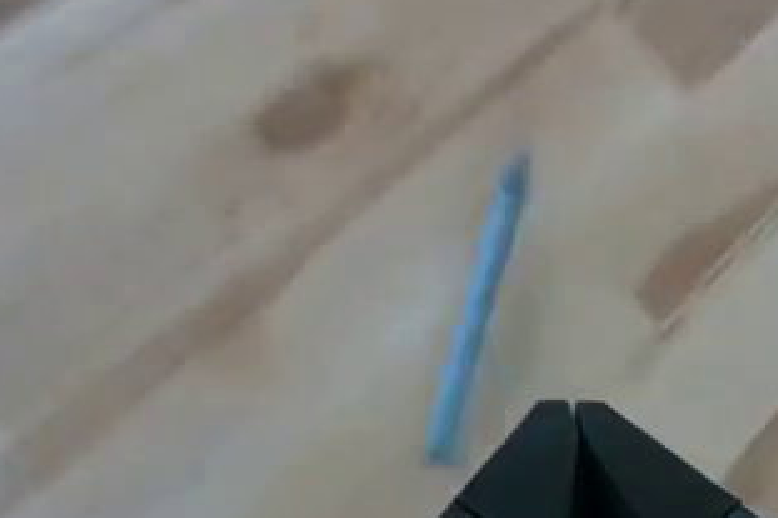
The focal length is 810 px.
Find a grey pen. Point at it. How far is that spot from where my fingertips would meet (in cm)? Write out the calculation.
Where the fingertips would meet: pixel (585, 444), depth ≈ 11.0 cm
Grey pen: pixel (479, 314), depth ≈ 22.5 cm
Forward = object depth - fingertip depth = 22.5 - 11.0 = 11.5 cm
Right of the fingertips ≈ -1.9 cm
Down from the fingertips ≈ -1.6 cm
Total distance = sqrt(forward^2 + right^2 + down^2) = sqrt(11.5^2 + (-1.9)^2 + (-1.6)^2) = 11.8 cm
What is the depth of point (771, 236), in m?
0.257
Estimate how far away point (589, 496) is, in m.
0.086
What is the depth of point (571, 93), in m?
0.249
